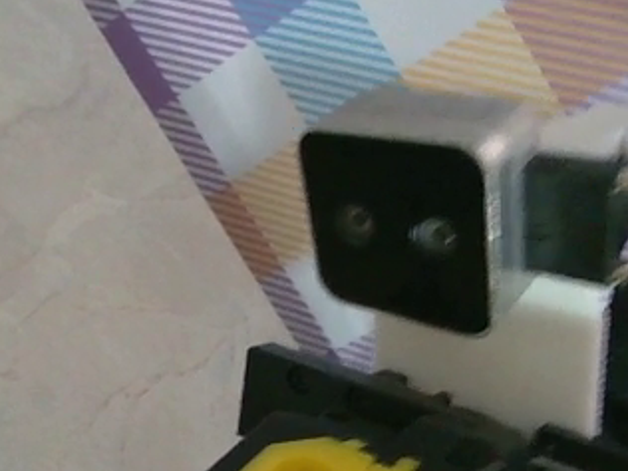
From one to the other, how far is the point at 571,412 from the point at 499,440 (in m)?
0.022

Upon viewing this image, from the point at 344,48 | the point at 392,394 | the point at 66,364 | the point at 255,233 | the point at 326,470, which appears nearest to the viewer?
the point at 326,470

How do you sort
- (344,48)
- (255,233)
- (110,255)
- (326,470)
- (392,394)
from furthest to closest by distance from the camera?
(255,233) > (344,48) > (110,255) > (392,394) > (326,470)

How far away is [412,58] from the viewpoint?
0.614 m

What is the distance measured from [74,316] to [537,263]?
33.7cm

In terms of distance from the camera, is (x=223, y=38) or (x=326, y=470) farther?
(x=223, y=38)

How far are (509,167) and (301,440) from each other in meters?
0.066

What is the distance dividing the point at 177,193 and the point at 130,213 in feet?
0.225

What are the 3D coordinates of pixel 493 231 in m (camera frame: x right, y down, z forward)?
(0.032, -0.001, 0.146)

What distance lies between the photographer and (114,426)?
1.386 feet

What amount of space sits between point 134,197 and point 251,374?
0.372 meters

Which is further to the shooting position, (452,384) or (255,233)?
(255,233)

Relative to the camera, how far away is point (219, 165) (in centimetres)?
69.2

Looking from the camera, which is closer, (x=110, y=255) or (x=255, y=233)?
(x=110, y=255)

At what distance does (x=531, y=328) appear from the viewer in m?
0.165

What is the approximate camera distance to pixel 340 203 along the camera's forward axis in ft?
0.529

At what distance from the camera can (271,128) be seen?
2.184ft

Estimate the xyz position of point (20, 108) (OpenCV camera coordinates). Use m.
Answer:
(-0.186, -0.081, 0.481)

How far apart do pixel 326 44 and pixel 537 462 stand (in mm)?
514

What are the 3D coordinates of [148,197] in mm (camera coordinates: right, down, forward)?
(-119, -27, 552)

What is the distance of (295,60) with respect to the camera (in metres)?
0.642

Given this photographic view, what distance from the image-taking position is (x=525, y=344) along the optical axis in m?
0.167

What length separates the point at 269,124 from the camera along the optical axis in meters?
0.666
